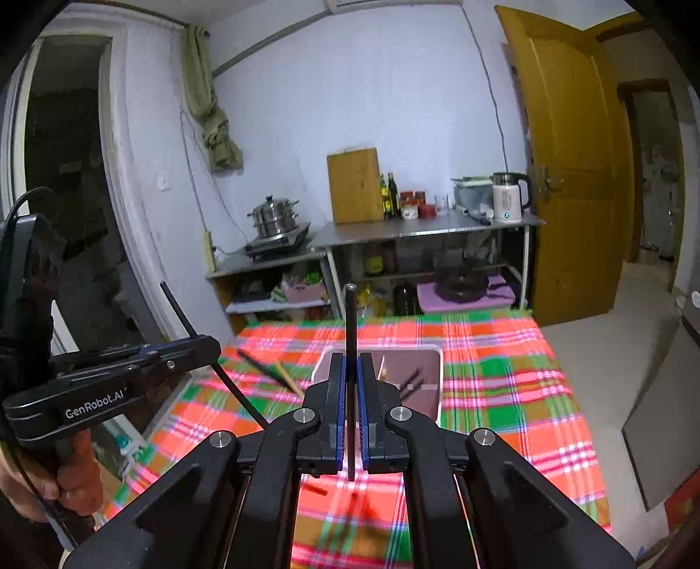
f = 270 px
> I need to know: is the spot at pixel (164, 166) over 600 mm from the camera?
Yep
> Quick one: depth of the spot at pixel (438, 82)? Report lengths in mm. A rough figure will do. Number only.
1165
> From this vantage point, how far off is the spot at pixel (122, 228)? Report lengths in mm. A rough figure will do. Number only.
1001
